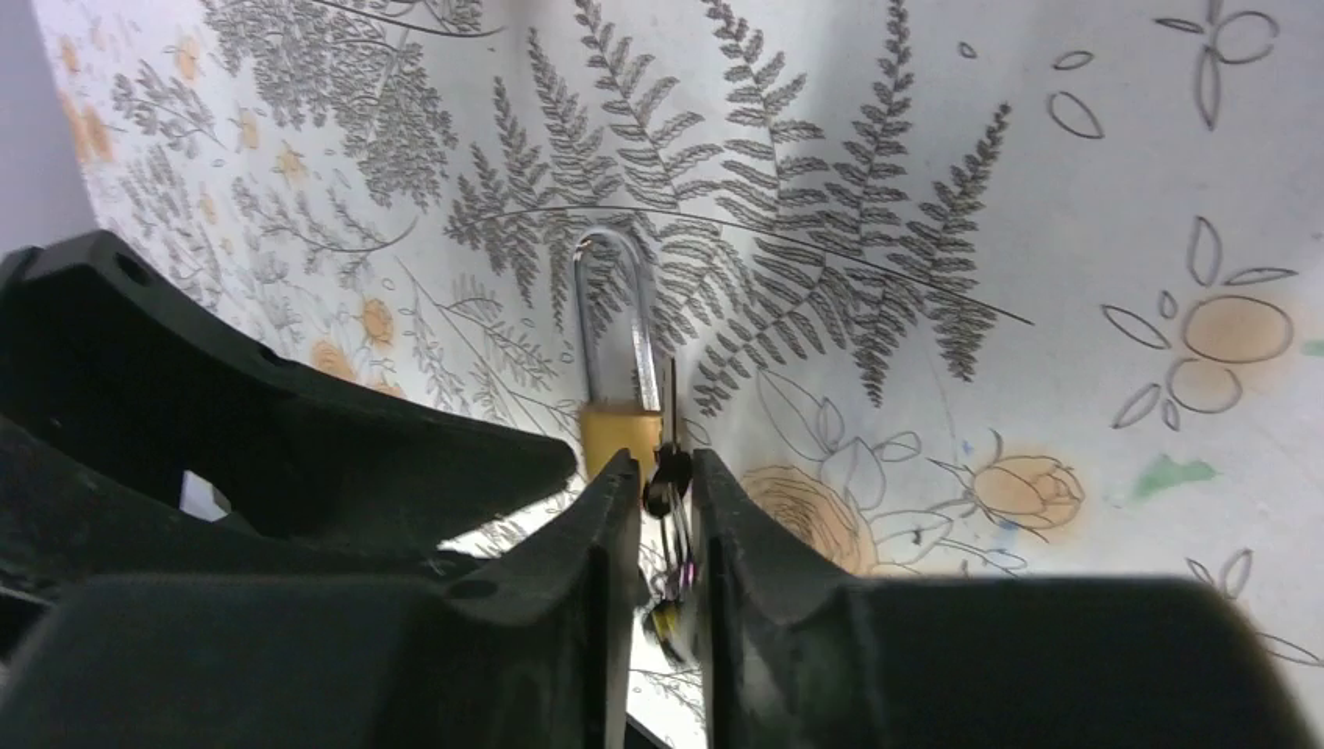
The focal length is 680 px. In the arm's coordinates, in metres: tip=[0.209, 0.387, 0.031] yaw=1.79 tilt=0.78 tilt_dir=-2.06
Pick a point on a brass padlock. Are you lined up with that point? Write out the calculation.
Brass padlock: at (619, 422)
Going straight down, the gripper lands at: (727, 423)
Error right in the image ≈ -0.026 m
Error up in the image ≈ -0.003 m
Image right, in the arm's axes = (cos(yaw), sin(yaw)) = (cos(1.79), sin(1.79)) = (-0.217, 0.976)
Image up, in the arm's axes = (-sin(yaw), cos(yaw)) = (-0.976, -0.217)
Move = error right × image right + error up × image up = -0.026 × (-0.217, 0.976) + (-0.003) × (-0.976, -0.217) = (0.009, -0.025) m
New position = tip + move = (0.209, 0.387) + (0.009, -0.025) = (0.218, 0.362) m
Distance to move = √(0.009² + (-0.025)²) = 0.027 m
Lined up (within 0.02 m)? 0.027 ≥ 0.02, so no
